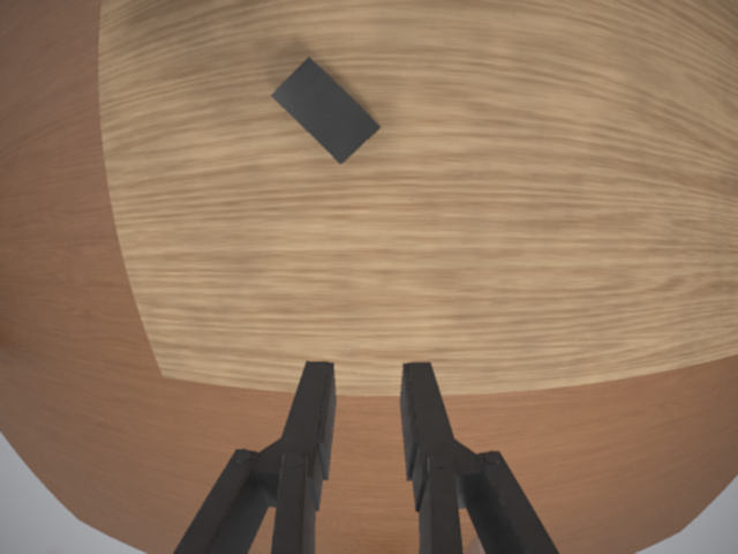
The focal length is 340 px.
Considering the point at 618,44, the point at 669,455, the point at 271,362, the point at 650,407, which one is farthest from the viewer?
the point at 669,455

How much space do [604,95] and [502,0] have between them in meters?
0.096

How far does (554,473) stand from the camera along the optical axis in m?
1.398

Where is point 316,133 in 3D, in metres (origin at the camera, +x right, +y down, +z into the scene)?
(-0.030, -0.083, 0.184)

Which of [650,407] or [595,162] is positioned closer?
[595,162]

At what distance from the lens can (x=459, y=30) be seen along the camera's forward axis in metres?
0.169

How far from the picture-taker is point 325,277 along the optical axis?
243 millimetres

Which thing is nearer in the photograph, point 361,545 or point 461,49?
point 461,49

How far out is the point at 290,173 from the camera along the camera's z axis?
0.213 metres

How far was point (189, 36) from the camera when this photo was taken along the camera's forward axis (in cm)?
17.2

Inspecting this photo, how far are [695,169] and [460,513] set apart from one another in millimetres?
1984

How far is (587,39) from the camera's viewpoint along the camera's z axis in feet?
0.525

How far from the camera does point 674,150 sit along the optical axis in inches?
7.20

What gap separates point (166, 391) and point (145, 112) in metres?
1.418

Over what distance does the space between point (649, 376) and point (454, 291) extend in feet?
5.065

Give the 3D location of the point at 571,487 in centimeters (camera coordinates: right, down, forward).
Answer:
(117.5, 122.1, 147.6)

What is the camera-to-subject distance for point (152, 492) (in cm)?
175.1
